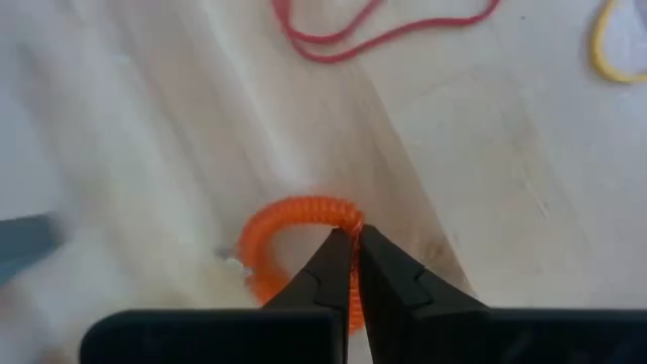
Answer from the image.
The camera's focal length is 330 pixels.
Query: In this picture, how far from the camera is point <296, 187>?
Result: Around 5.0in
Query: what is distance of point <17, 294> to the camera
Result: Around 5.7in
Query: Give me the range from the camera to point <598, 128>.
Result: Around 4.4in
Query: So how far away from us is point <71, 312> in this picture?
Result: Around 5.7in
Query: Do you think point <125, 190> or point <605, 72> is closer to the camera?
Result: Point <605, 72>
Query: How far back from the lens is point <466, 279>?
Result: Around 4.9in
